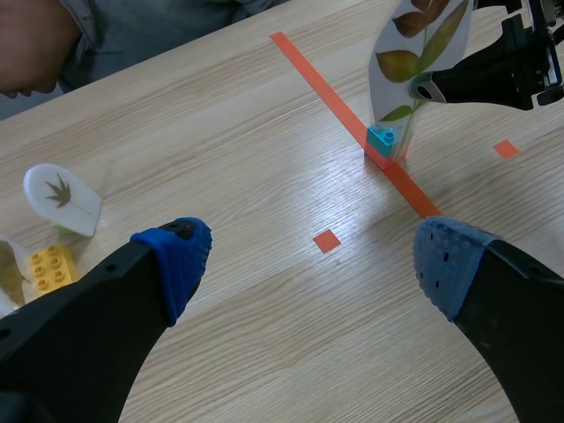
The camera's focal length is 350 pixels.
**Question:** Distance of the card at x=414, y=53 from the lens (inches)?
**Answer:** 10.3 in.

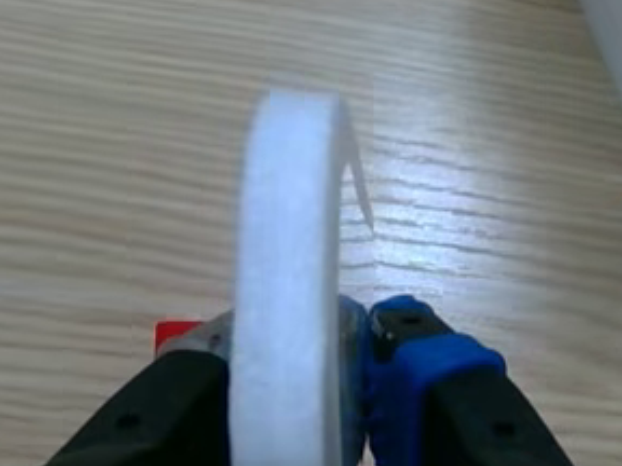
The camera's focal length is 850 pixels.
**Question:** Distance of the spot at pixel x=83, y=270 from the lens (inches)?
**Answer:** 7.0 in.

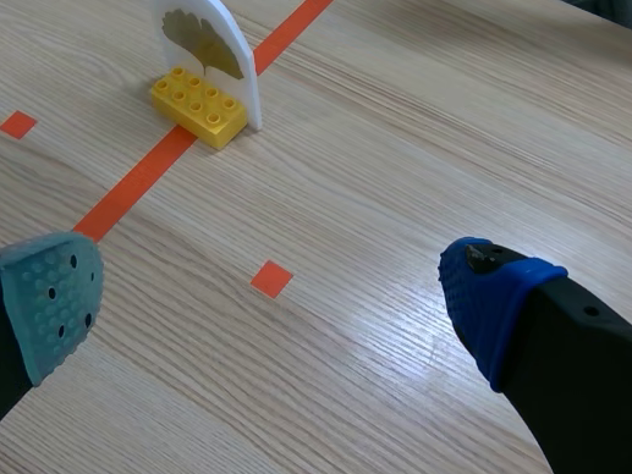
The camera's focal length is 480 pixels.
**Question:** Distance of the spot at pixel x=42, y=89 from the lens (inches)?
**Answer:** 14.1 in.

